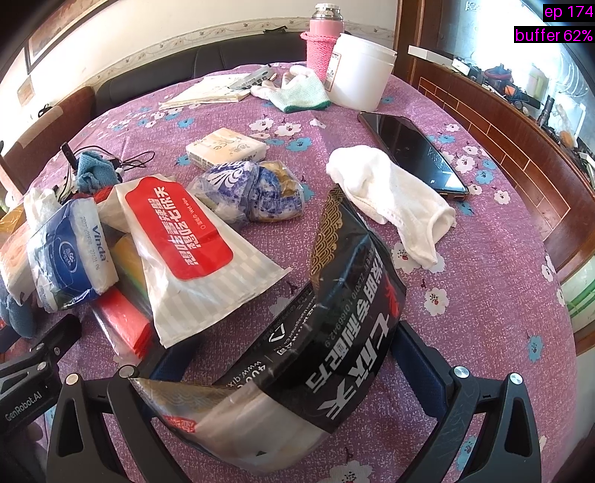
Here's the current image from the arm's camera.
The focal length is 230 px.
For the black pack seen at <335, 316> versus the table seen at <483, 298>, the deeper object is the table.
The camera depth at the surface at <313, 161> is 19.2 cm.
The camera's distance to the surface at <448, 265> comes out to 13.3 cm.
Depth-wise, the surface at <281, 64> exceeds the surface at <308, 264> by 29.4 cm.
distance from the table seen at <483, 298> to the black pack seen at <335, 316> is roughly 13.0 cm
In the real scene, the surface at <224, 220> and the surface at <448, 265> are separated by 15.2 cm, point to point.
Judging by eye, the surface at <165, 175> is 18.7 cm from the camera.
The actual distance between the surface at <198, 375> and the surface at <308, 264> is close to 8.7 cm.
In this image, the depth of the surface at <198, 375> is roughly 9.8 cm.
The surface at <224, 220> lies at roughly 13.3 cm from the camera.
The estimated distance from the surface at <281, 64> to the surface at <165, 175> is 48.6 cm.
